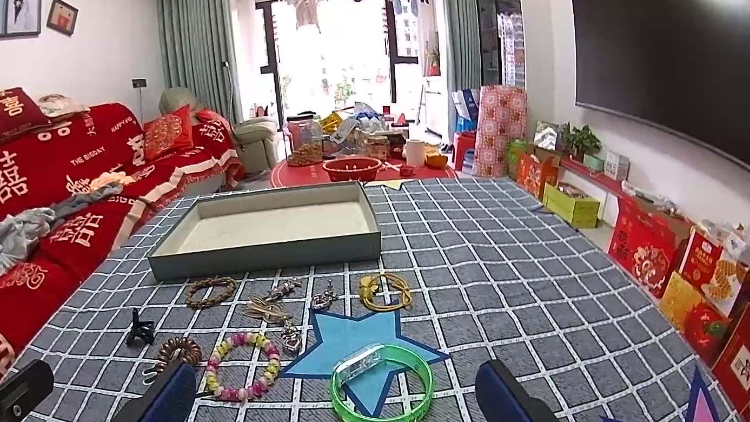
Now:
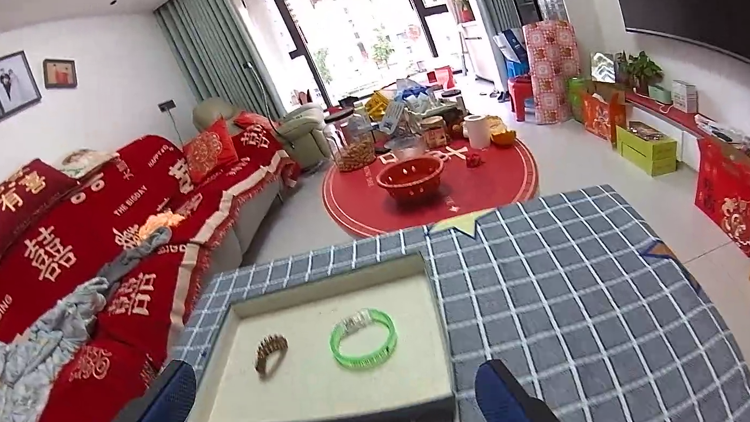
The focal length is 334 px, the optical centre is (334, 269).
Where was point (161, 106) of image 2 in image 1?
[134, 82]
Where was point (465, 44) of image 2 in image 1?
[425, 96]
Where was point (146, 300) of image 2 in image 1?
[90, 235]
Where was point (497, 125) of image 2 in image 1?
[433, 152]
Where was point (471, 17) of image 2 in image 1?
[437, 73]
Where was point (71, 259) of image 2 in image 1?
[23, 189]
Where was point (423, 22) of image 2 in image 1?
[392, 69]
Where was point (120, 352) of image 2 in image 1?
[56, 272]
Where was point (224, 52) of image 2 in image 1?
[205, 49]
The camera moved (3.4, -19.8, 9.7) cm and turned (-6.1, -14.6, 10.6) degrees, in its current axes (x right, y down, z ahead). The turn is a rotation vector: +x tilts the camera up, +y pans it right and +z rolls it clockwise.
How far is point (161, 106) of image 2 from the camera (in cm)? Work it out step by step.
Same point in image 1: (134, 82)
Lens distortion: too large to triangulate
Estimated depth ≈ 244.5 cm
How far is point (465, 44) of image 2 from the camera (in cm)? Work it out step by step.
Same point in image 1: (425, 96)
Lens distortion: too large to triangulate
Estimated depth ≈ 338.8 cm
